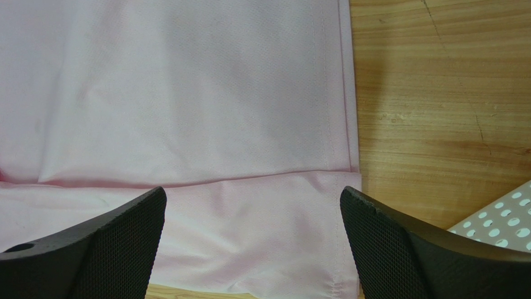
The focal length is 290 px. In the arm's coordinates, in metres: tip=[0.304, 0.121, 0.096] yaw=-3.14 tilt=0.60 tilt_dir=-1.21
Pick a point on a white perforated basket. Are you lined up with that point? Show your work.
White perforated basket: pixel (510, 224)
Spot straight below the gripper: (281, 143)
Offset right in the image: about 0.140 m
Offset up in the image: about -0.027 m
Image right, in the arm's axes = (cos(yaw), sin(yaw)) = (cos(-3.14), sin(-3.14)) = (-1.000, -0.002)
Image up, in the arm's axes = (-sin(yaw), cos(yaw)) = (0.002, -1.000)
Move = offset right * image right + offset up * image up = 0.140 * (-1.000, -0.002) + (-0.027) * (0.002, -1.000) = (-0.140, 0.027) m
Goal = tip + move = (0.304, 0.121) + (-0.140, 0.027) = (0.164, 0.148) m
Length of the move = sqrt((-0.140)^2 + 0.027^2) = 0.143 m
Lined up (within 0.02 m)? 0.143 >= 0.02, so no
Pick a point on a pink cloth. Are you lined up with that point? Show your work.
Pink cloth: pixel (179, 91)
Spot straight below the gripper: (281, 143)
Offset right in the image: about -0.082 m
Offset up in the image: about 0.038 m
Image right, in the arm's axes = (cos(yaw), sin(yaw)) = (cos(-3.14), sin(-3.14)) = (-1.000, -0.002)
Image up, in the arm's axes = (-sin(yaw), cos(yaw)) = (0.002, -1.000)
Move = offset right * image right + offset up * image up = -0.082 * (-1.000, -0.002) + 0.038 * (0.002, -1.000) = (0.082, -0.038) m
Goal = tip + move = (0.304, 0.121) + (0.082, -0.038) = (0.386, 0.083) m
Length of the move = sqrt(0.082^2 + (-0.038)^2) = 0.090 m
Lined up (within 0.02 m)? 0.090 >= 0.02, so no
